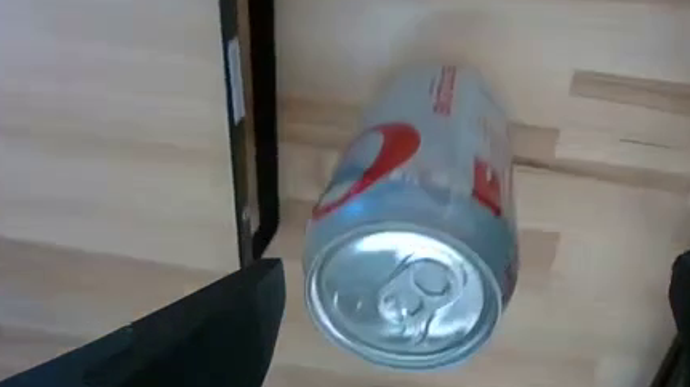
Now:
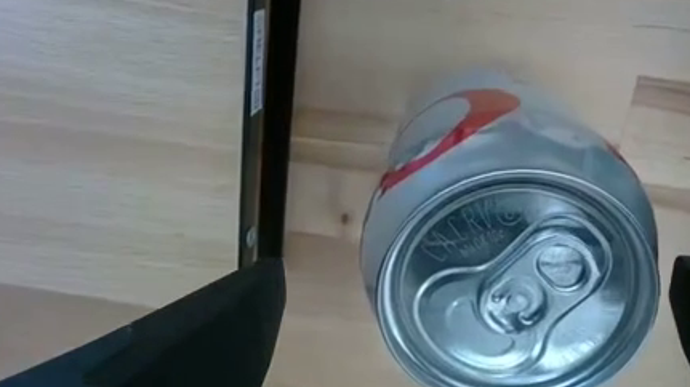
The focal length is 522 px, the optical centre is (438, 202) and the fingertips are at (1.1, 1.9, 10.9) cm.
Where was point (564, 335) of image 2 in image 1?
[440, 324]
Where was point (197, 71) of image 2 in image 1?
[186, 94]
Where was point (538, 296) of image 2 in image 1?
[417, 300]
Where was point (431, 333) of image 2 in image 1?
[348, 320]
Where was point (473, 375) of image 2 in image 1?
[381, 345]
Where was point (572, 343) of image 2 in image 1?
[446, 329]
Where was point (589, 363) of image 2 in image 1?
[461, 342]
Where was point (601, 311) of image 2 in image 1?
[464, 310]
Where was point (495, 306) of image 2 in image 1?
[387, 305]
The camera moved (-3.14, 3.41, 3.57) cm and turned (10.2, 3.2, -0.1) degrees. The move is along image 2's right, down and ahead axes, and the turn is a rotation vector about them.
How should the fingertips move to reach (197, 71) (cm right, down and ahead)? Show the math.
Same point in image 1: (186, 94)
Lens distortion: small
Without the rotation = (186, 94) rotated by (-10.2, -3.2, 0.1) degrees = (155, 186)
Parallax in y = 186 - 71 = 115 px
Pixels from centre = 186 - 202 = -16 px
Depth = (focal length * move down - pixels from centre * move ahead) / parallax = (522 * 3.41 - (-16) * 3.57) / 115 = (1780.02 - (-57.12)) / 115 = 1837.14 / 115 = 16.0 cm
Right of the camera = (x - centre x) * depth / focal length = (197 - 438) * 16.0 / 522 = -7.4 cm
Down from the camera = (y - centre y) * depth / focal length = (71 - 202) * 16.0 / 522 = -4.0 cm
Offset = (right, down, depth) - fingertips = (-7.4, -4.0, 16.0) - (1.1, 1.9, 10.9) = (-8.5, -5.9, 5.1) cm
Is that point where the fingertips would close? no
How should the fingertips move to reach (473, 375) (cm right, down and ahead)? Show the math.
Same point in image 1: (381, 345)
Lens distortion: small
Without the rotation = (381, 345) rotated by (-10.2, -3.2, 0.1) degrees = (346, 453)
Parallax in x = 346 - 473 = -127 px
Pixels from centre = 346 - 438 = -92 px
Depth = (focal length * move right - pixels from centre * move ahead) / parallax = (522 * (-3.14) - (-92) * 3.57) / (-127) = (-1639.08 - (-328.44)) / (-127) = -1310.64 / (-127) = 10.3 cm
Right of the camera = (x - centre x) * depth / focal length = (473 - 438) * 10.3 / 522 = 0.7 cm
Down from the camera = (y - centre y) * depth / focal length = (375 - 202) * 10.3 / 522 = 3.4 cm
Offset = (right, down, depth) - fingertips = (0.7, 3.4, 10.3) - (1.1, 1.9, 10.9) = (-0.4, 1.5, -0.6) cm
Is that point where the fingertips would close? maybe
